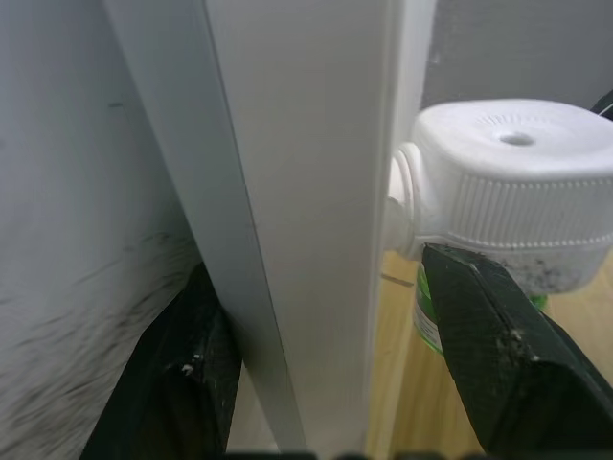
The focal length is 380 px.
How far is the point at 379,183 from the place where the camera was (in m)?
0.060

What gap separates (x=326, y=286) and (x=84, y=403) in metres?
0.056

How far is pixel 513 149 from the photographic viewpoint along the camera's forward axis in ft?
0.303

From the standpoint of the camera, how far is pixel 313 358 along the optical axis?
0.082 m

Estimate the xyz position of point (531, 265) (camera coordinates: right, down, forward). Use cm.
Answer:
(5.6, 0.9, 9.4)

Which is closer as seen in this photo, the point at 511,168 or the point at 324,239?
the point at 324,239

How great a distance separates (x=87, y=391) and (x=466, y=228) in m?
0.088

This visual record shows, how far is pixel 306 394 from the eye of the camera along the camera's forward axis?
9.1cm

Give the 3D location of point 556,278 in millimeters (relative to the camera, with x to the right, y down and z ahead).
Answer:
(64, 13, 96)

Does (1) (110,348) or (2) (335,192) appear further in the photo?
(1) (110,348)

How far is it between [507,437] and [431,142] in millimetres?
68

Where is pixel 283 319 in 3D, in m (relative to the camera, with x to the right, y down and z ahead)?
(-0.005, 0.017, 0.072)

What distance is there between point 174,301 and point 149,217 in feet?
0.055

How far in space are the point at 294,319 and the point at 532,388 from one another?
0.135 ft

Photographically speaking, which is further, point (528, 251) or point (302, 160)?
point (528, 251)

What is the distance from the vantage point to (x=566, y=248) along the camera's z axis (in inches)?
3.62

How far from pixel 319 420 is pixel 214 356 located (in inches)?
1.94

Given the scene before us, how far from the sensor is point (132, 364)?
6.1cm

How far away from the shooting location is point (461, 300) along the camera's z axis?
7.5cm

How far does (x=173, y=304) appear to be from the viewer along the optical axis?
0.231ft

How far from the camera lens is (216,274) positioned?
0.221 ft
